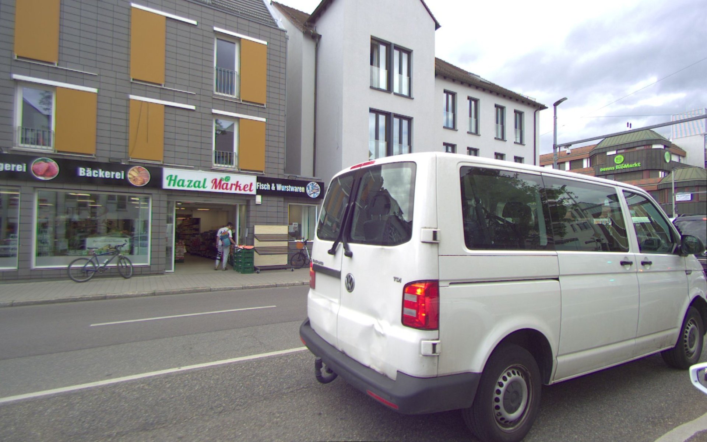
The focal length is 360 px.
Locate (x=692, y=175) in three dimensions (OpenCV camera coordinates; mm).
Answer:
(40137, -5530, 43233)

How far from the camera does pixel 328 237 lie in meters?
2.91

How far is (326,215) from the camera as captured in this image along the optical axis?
350 cm

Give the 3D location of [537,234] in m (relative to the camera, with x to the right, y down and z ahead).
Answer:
(1.40, 0.08, 2.80)

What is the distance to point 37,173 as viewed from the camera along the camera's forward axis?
10.1 meters

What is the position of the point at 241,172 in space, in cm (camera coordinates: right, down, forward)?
(-411, -174, 1295)

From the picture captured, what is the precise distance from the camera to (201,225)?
21.0 metres

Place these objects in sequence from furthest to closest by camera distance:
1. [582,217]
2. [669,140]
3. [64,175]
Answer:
1. [669,140]
2. [64,175]
3. [582,217]

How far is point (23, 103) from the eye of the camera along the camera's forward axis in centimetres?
1261

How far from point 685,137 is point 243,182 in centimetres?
7488

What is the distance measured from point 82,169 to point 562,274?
1261cm

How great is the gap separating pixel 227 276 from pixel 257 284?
1269mm

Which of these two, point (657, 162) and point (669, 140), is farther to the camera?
point (669, 140)

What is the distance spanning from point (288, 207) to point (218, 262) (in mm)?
4008

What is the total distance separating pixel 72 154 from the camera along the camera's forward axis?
10.6 metres

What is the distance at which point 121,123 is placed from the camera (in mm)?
11242

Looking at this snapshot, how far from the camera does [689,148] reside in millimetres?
58703

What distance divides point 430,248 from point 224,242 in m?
12.2

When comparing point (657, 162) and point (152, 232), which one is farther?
point (657, 162)

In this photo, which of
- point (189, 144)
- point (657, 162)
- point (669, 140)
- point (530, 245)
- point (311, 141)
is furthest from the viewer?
point (669, 140)

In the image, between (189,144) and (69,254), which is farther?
(189,144)

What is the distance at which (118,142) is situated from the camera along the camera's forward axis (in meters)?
11.2

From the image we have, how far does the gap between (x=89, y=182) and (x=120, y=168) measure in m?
0.89
